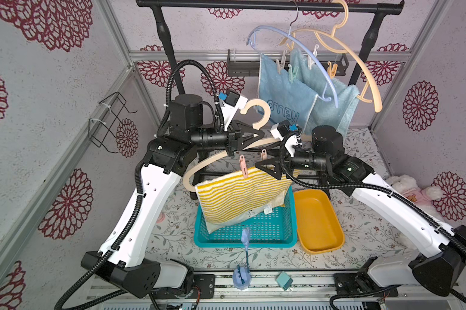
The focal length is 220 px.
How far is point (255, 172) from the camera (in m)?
0.653
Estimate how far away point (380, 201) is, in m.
0.471
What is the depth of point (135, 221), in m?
0.402
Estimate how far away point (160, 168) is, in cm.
43.1
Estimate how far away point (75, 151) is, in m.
0.657
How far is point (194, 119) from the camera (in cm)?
47.4
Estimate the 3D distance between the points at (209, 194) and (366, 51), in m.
0.595
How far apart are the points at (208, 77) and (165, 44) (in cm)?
26.4
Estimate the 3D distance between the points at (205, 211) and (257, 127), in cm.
32.5
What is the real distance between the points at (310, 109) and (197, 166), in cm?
36.7
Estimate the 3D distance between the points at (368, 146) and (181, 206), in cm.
95.8
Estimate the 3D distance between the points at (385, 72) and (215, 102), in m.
0.907
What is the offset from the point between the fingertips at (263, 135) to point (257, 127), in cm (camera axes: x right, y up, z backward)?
-1.6, 1.8, 1.2
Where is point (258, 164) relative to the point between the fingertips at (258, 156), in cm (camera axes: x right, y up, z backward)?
0.1, -2.0, 3.5
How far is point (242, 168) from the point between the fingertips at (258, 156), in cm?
5.7
